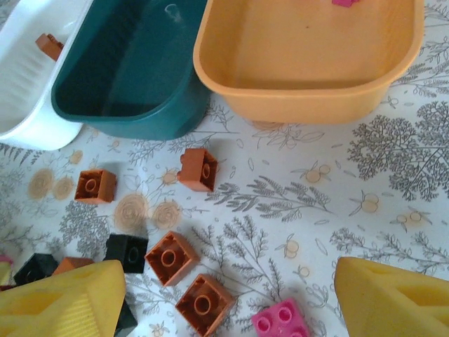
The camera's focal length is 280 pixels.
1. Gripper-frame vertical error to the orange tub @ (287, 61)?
2.1 in up
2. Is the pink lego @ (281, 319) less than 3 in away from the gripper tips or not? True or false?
false
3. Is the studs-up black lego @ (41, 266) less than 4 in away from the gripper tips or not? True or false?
false
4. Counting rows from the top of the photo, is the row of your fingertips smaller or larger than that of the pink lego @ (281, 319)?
smaller
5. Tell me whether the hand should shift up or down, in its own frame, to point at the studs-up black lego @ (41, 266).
down
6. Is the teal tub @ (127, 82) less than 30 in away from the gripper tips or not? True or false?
true
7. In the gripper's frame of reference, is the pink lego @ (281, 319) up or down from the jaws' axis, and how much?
3.7 in down
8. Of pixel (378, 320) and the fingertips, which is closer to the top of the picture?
the fingertips
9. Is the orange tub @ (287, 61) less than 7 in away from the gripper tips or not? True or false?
false
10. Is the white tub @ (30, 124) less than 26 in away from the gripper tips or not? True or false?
true
